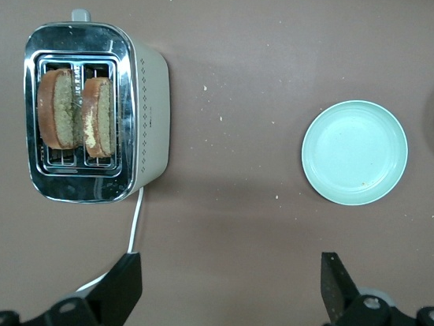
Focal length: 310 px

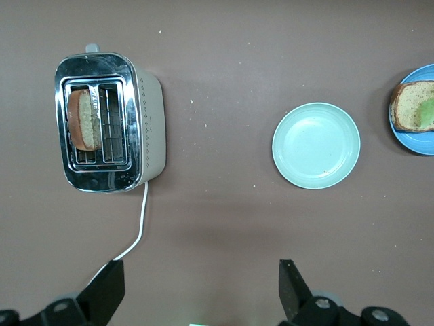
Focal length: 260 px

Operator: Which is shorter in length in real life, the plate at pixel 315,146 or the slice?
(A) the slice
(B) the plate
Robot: A
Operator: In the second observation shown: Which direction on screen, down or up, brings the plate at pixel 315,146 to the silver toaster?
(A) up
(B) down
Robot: A
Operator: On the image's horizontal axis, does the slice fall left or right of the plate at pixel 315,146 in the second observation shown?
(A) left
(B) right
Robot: A
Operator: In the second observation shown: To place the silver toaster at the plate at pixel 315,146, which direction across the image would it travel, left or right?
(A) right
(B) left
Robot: A
